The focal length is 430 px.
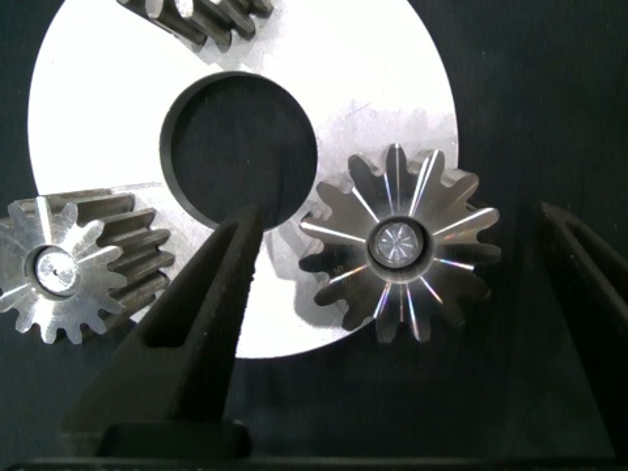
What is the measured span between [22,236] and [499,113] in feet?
0.469

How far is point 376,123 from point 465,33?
0.039m

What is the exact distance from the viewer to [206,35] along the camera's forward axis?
0.130 m

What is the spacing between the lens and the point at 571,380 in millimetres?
140

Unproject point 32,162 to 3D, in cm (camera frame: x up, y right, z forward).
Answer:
(2.5, -9.7, 15.7)

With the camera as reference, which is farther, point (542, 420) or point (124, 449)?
point (542, 420)

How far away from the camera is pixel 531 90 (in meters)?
0.125

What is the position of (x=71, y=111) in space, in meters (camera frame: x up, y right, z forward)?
(0.040, -0.077, 0.145)

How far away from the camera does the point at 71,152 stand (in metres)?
0.148

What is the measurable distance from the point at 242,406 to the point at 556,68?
159 mm

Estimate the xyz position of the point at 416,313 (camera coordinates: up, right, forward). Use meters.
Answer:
(-0.021, 0.028, 0.111)

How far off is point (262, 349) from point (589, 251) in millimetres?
106

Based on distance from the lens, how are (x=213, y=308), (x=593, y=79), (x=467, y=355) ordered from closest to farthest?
1. (x=213, y=308)
2. (x=593, y=79)
3. (x=467, y=355)

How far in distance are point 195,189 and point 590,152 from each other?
13.0 cm

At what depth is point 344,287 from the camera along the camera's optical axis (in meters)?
0.112

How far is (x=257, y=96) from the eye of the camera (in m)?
0.140

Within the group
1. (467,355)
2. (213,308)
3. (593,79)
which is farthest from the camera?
(467,355)

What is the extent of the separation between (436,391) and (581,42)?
0.124 meters

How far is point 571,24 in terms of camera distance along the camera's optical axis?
4.73 inches

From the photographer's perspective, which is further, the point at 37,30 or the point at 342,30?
the point at 37,30

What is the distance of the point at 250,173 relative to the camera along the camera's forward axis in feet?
0.475

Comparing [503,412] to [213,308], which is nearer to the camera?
[213,308]

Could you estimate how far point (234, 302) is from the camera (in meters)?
0.105
